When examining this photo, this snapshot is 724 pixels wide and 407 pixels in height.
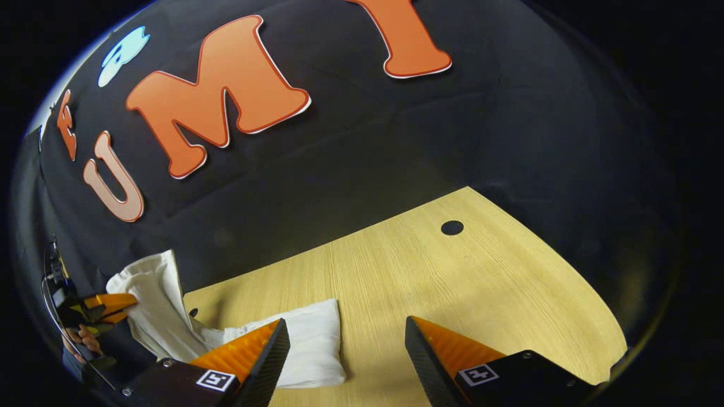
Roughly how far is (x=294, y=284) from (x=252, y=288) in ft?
0.522

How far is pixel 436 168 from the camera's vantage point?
0.526m

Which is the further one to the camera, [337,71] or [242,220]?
[242,220]

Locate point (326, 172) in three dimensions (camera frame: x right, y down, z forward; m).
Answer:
(-0.075, -0.076, 0.477)

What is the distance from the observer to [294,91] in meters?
0.354

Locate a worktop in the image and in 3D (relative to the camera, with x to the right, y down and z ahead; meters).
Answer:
(488, 283), at (0.225, 0.148, 0.326)

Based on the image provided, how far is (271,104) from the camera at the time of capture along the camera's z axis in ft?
1.177

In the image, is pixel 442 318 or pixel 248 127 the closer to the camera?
pixel 442 318

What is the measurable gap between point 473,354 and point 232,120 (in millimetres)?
488

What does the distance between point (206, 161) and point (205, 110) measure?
0.411 feet

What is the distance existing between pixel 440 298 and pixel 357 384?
21.6cm

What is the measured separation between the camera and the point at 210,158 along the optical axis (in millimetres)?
388

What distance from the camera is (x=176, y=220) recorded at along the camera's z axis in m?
0.453

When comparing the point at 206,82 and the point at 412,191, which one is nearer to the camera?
the point at 206,82

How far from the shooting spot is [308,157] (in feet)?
1.465

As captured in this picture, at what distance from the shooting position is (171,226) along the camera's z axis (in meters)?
0.459

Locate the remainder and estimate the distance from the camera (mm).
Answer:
(304, 351), 288 mm

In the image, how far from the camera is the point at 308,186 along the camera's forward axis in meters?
0.487

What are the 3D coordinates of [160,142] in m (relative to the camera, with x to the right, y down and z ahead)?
(-0.423, -0.169, 0.324)
